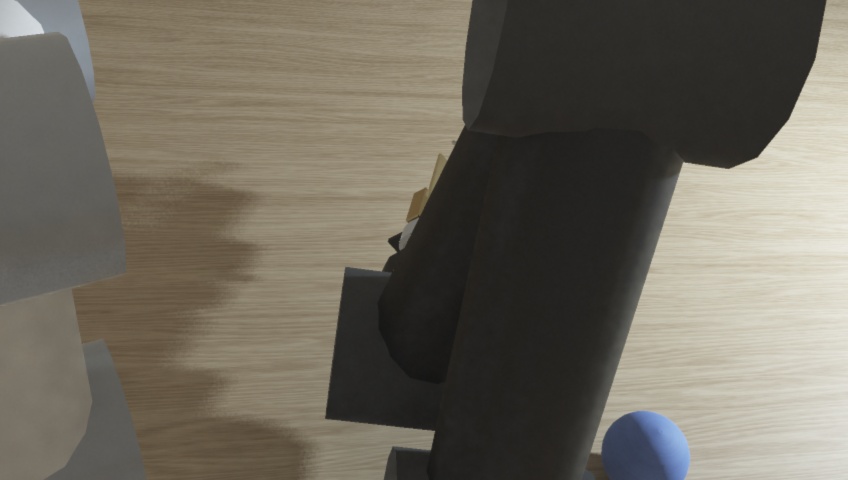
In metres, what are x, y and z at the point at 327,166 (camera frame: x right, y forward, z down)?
(-0.104, 0.862, -0.079)

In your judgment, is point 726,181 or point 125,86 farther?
point 726,181

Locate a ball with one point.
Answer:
[645, 448]

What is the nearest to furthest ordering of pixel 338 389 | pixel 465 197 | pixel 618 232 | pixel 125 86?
pixel 618 232 → pixel 465 197 → pixel 338 389 → pixel 125 86

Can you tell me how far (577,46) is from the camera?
0.29 meters

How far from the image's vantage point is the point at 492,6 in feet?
1.04

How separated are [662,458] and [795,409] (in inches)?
8.26

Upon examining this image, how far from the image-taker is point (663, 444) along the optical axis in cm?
59.8

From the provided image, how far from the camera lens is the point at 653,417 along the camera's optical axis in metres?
0.62

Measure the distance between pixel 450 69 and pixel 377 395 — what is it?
0.61m

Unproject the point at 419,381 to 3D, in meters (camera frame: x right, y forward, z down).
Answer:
(-0.003, 0.523, 0.092)

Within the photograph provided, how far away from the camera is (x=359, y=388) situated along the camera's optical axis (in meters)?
0.52

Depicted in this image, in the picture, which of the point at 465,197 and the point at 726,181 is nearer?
the point at 465,197

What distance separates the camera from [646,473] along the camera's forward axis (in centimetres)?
59.5

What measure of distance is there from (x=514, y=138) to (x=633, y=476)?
357mm

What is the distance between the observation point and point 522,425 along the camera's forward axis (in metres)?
0.38

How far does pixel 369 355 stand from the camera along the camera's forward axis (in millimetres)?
518

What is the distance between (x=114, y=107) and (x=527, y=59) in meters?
0.69
